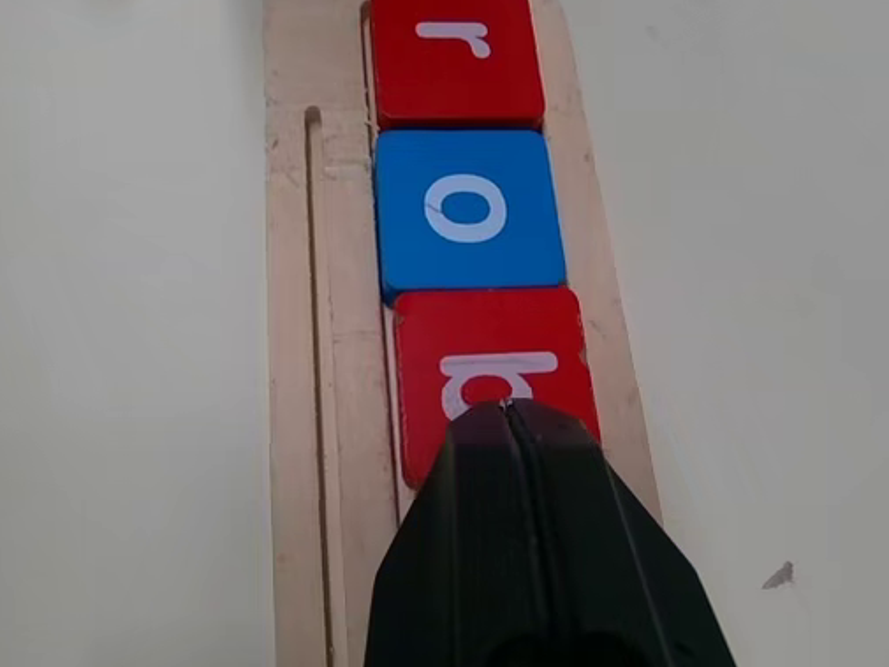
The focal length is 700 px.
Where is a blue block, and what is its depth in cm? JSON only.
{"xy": [467, 208], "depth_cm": 11.9}
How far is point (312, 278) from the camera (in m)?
0.119
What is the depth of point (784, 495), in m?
0.122
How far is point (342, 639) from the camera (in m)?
0.101
